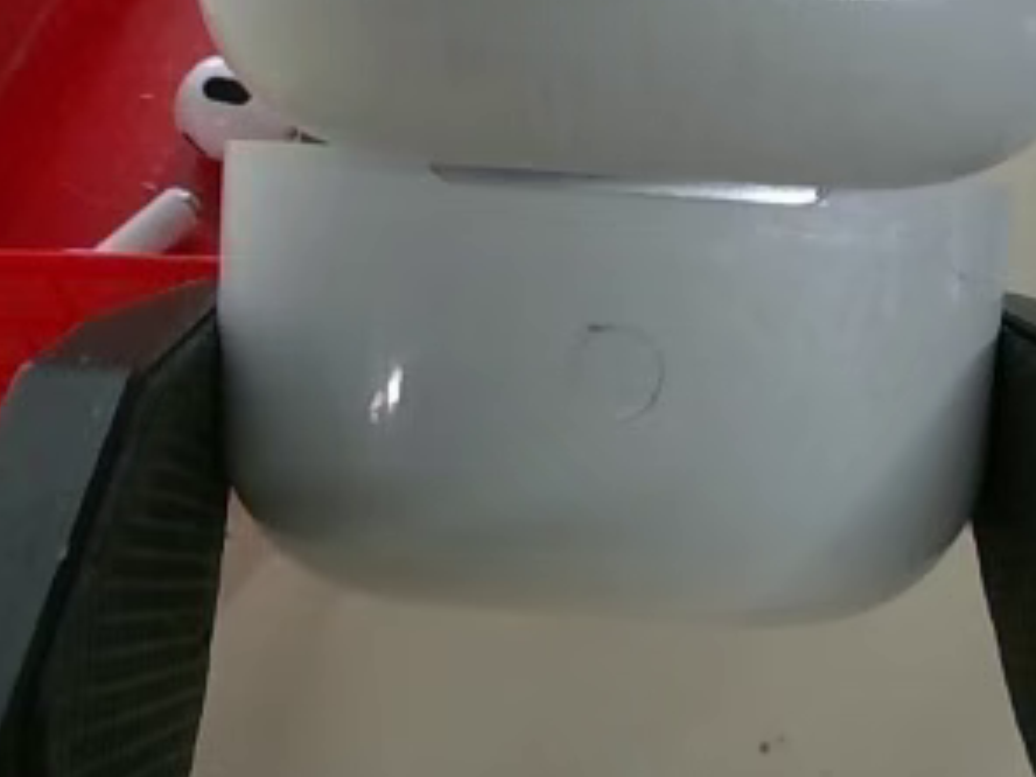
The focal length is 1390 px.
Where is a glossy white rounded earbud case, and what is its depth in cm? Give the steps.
Pixel: (617, 316)
Edges: (228, 178), (1003, 223)
Span in pixels = sqrt((1003 - 228)^2 + (223 - 178)^2) = 776 px
Physical span: about 5.1 cm
Distance = focal length * physical span / span in pixels = 1390 * 5.1 / 776 = 9.1 cm
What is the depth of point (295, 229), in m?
0.088
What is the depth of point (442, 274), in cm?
8.5
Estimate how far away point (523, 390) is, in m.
0.084
